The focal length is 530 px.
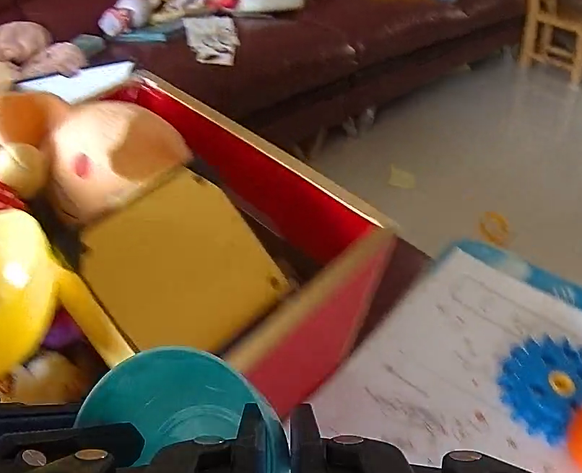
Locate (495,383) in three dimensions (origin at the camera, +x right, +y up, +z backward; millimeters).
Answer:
(191, -134, -465)

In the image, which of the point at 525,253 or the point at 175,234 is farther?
the point at 525,253

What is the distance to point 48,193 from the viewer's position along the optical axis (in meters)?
0.369

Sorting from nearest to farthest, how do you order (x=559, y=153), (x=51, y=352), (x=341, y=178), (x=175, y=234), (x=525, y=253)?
(x=175, y=234) → (x=51, y=352) → (x=525, y=253) → (x=341, y=178) → (x=559, y=153)

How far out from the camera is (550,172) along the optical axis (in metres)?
1.687

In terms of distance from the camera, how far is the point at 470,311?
21.22 inches

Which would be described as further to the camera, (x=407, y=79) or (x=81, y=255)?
(x=407, y=79)

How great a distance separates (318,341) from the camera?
35.5cm

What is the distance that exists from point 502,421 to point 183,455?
1.370ft

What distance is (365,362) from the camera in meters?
0.488

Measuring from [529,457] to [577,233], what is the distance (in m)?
1.224

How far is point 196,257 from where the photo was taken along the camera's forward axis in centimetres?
29.2

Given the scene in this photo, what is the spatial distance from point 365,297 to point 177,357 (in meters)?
0.254

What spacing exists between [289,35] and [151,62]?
413mm

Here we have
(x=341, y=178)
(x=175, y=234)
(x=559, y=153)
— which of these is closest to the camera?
(x=175, y=234)

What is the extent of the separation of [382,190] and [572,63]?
5.232 feet

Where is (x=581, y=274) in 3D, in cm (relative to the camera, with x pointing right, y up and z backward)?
(77.3, -8.7, -129.1)

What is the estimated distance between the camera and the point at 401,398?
1.494 feet

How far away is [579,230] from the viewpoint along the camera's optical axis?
1.436 meters

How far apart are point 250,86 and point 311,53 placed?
0.261 metres

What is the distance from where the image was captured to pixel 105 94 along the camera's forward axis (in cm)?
41.9

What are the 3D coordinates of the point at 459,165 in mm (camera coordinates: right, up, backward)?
(551, 241, -1709)

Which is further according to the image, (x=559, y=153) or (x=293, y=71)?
(x=559, y=153)
